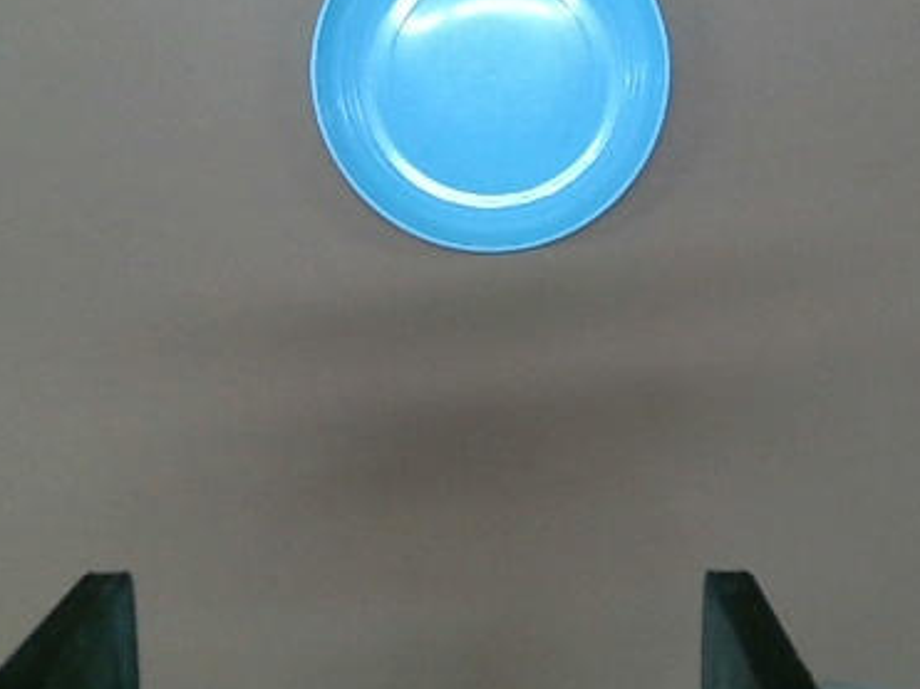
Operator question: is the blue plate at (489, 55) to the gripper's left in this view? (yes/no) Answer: no
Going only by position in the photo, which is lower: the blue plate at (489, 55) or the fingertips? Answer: the fingertips
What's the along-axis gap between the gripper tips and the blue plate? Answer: approx. 15.5in
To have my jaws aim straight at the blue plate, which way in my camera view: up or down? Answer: up
